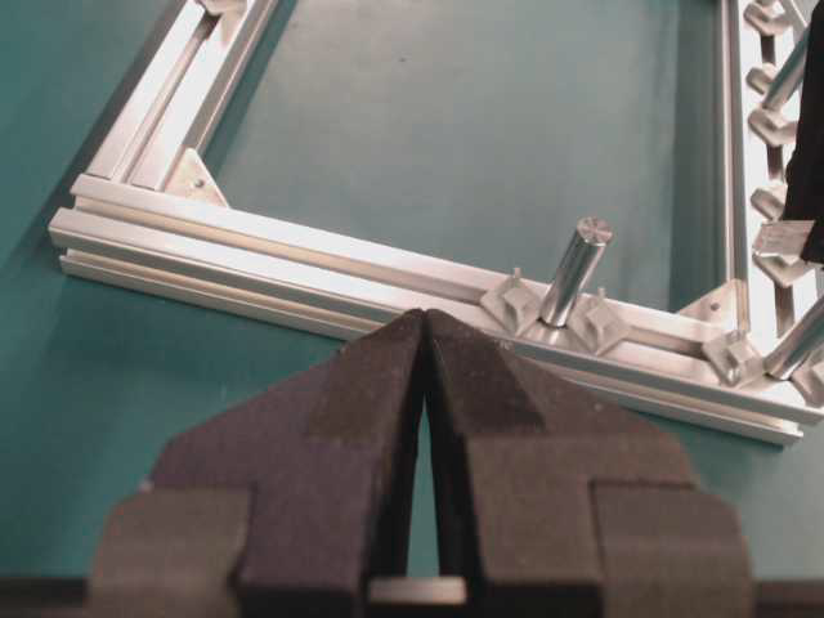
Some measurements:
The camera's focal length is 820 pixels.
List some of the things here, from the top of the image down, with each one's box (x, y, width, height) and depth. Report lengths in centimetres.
metal rod: [762, 27, 48, 84], 38.6 cm
metal rod: [541, 216, 72, 111], 27.5 cm

